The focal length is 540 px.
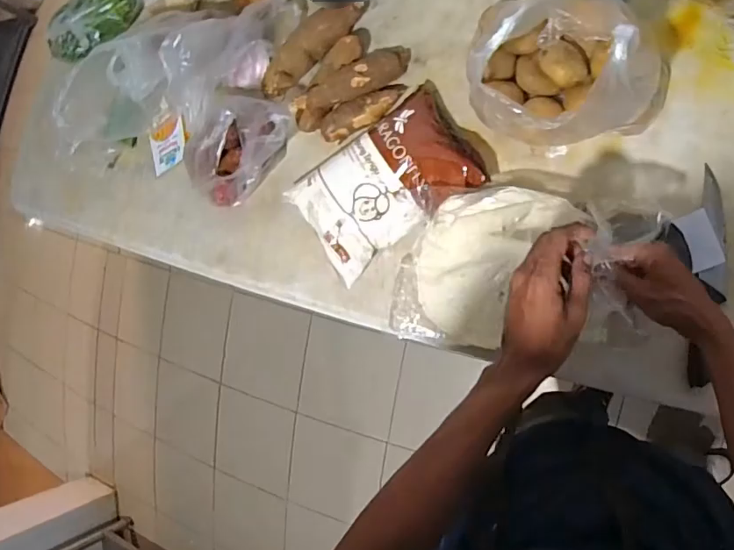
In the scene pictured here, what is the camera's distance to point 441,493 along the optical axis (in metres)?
0.41

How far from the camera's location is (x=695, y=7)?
0.59m

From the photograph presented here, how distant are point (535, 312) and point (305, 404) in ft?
4.22

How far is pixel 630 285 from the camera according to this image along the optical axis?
47.4 centimetres

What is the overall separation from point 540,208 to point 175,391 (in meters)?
1.63

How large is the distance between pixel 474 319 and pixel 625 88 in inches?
13.66

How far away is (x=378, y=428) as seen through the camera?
1.55 metres

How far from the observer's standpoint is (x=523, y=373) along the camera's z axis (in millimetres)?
433

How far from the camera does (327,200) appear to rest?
0.70 metres

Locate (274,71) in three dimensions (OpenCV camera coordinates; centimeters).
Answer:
(-15.5, -29.9, 77.1)

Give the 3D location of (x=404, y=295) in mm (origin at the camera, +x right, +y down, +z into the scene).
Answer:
(50, 27, 715)

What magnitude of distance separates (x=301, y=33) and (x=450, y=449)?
2.014 feet

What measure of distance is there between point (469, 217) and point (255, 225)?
0.34 metres

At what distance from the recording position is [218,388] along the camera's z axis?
1775 millimetres

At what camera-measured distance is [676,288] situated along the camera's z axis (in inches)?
17.77

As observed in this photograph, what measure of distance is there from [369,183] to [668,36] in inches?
17.71

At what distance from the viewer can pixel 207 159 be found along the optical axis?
703mm

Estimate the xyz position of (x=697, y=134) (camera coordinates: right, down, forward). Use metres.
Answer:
(0.412, -0.190, 0.584)
